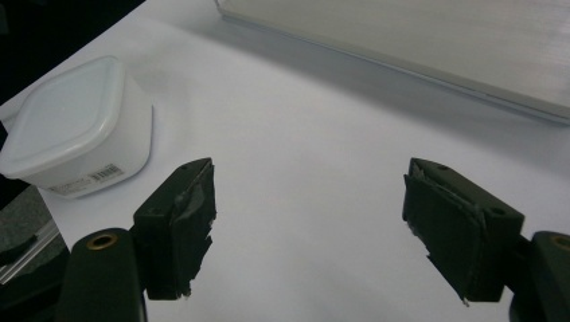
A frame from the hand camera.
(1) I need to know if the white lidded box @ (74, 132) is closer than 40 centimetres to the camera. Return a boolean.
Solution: true
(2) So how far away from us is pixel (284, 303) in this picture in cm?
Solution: 19.0 centimetres
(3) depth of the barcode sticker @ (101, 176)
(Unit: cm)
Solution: 26.4 centimetres
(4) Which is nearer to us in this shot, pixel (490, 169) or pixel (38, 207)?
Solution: pixel (490, 169)
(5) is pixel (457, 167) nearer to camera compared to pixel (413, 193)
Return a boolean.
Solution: false
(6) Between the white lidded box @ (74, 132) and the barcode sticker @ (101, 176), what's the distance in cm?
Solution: 4.5 centimetres
